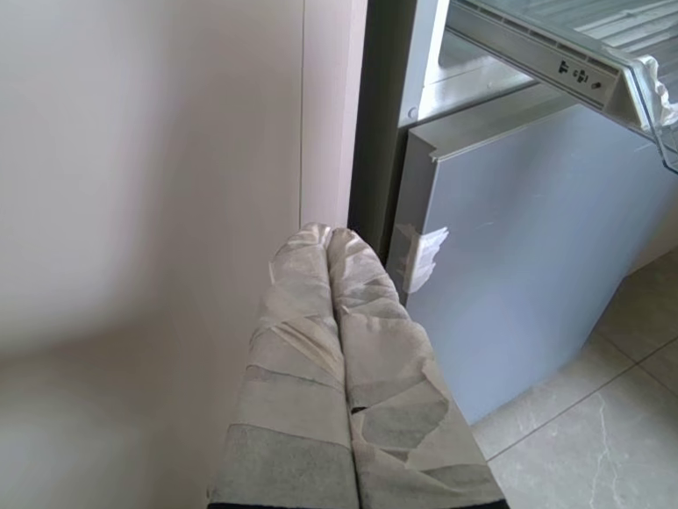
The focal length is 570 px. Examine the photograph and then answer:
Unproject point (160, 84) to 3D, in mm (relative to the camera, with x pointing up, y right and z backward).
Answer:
(134, -143, -446)

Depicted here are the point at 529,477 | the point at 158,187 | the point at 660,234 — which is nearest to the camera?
the point at 158,187

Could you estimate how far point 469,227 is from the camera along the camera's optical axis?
69.5cm

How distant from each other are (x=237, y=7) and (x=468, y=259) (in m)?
0.429

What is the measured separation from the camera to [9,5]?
1.148 ft

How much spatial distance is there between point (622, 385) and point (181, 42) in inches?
49.83

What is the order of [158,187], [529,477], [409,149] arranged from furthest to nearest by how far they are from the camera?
[529,477], [409,149], [158,187]

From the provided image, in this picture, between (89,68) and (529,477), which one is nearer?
(89,68)

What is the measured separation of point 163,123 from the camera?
1.540 ft

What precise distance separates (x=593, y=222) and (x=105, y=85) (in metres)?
0.732

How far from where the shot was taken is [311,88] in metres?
0.542

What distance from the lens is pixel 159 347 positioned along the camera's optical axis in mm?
633

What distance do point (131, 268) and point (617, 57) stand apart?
0.453 meters

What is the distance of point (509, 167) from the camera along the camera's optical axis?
66.5 centimetres

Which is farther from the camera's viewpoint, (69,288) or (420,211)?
(420,211)

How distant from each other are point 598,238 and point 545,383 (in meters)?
0.504

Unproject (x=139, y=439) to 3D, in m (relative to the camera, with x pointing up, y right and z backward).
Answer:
(-0.239, -0.262, -0.721)

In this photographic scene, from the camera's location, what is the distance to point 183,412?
74.0 centimetres

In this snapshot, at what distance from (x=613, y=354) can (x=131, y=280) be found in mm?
1213

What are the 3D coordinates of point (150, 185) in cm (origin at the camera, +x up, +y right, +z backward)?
(6.2, -16.9, -49.8)

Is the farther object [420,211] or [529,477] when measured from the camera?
[529,477]

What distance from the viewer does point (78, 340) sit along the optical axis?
55.6 centimetres

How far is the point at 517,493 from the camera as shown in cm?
116.8
